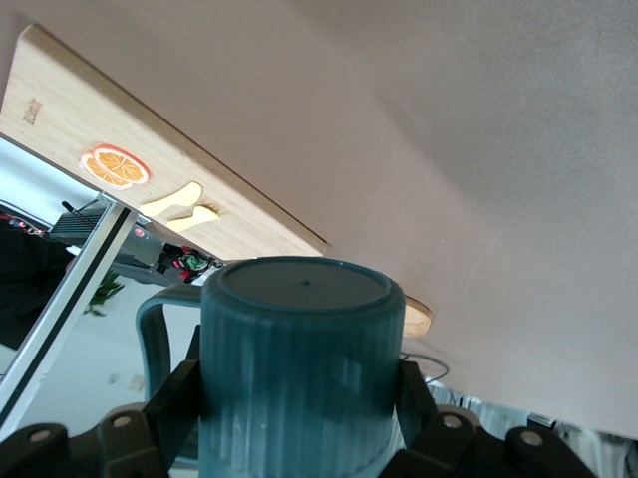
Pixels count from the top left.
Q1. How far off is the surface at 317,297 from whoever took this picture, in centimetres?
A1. I'd say 12.7 centimetres.

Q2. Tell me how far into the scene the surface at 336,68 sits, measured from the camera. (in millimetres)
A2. It's roughly 221 millimetres from the lens.

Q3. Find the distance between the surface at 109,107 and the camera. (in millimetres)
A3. 314 millimetres from the camera.

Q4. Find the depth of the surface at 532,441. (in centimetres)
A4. Maybe 9.8 centimetres.

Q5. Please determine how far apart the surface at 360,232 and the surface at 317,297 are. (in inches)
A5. ~11.2 inches

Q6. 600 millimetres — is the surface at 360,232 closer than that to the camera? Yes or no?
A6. yes

